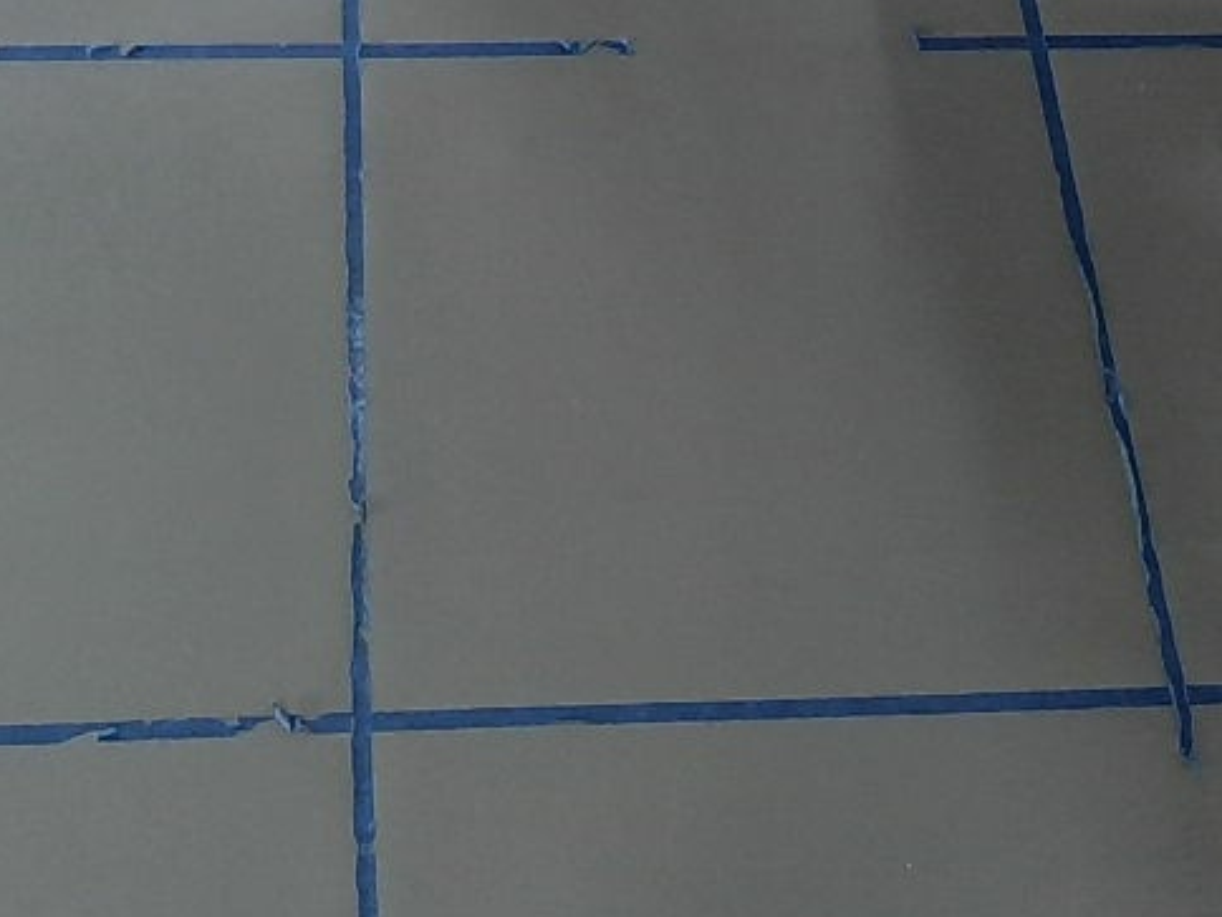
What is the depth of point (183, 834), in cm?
81.0
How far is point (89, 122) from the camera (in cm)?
96.8
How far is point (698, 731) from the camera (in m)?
0.840
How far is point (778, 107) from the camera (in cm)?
99.5
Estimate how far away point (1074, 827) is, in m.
0.826
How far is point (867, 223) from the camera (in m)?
0.963
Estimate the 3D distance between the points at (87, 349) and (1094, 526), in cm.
52.9
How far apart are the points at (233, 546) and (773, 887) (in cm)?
30.9
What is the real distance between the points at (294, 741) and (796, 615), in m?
0.256
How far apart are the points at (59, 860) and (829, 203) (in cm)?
53.5
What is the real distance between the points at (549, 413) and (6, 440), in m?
0.278
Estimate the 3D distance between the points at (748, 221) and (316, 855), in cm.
41.9
